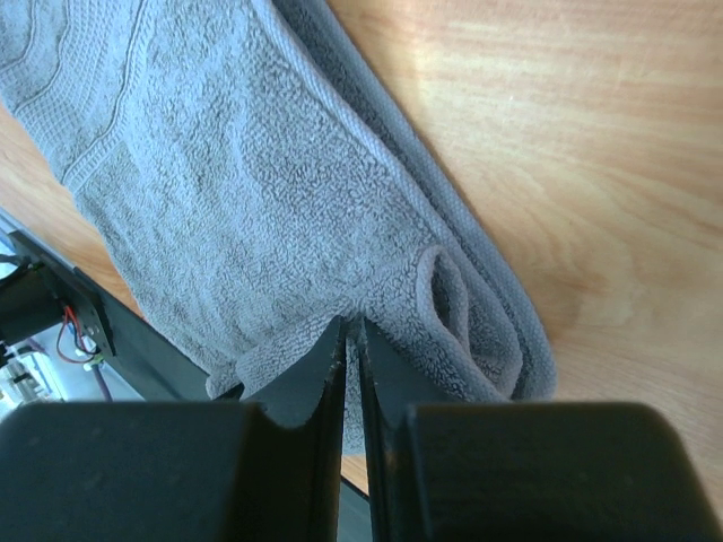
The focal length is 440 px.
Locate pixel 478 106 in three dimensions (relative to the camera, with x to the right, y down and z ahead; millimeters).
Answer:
(30, -40, 109)

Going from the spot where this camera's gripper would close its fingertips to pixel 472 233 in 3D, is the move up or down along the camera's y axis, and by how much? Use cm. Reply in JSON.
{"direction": "up", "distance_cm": 3.0}

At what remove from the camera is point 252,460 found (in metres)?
0.037

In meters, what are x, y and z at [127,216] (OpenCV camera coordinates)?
(-0.115, -0.026, 0.217)

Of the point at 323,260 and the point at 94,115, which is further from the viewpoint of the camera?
the point at 94,115

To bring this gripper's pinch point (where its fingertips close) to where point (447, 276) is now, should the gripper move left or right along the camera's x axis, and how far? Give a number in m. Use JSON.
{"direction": "right", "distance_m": 0.027}

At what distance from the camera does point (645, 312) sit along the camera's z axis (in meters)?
0.104

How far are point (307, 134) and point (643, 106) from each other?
86mm

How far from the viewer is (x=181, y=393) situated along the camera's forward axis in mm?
352

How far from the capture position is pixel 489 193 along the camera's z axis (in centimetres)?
11.7

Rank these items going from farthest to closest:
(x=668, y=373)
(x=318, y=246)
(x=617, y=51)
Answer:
1. (x=318, y=246)
2. (x=668, y=373)
3. (x=617, y=51)

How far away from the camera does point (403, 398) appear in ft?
0.267

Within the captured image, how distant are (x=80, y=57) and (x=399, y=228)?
0.168 meters

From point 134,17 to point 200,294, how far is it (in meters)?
0.115

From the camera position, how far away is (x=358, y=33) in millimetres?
121

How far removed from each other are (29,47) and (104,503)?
0.260m

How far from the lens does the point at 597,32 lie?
0.087 m

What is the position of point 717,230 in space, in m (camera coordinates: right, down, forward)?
(0.074, -0.008, 0.088)

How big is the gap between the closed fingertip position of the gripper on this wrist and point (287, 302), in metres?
0.032

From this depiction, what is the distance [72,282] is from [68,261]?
2.9 cm

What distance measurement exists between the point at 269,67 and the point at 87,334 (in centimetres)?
43.3

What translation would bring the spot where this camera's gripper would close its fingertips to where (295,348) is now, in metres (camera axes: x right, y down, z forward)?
(-0.022, 0.010, 0.017)

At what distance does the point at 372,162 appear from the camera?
4.93 inches

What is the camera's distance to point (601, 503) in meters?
0.030

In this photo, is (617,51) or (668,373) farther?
(668,373)

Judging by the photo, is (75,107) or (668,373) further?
(75,107)

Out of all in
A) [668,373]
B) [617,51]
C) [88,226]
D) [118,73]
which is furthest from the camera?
[88,226]
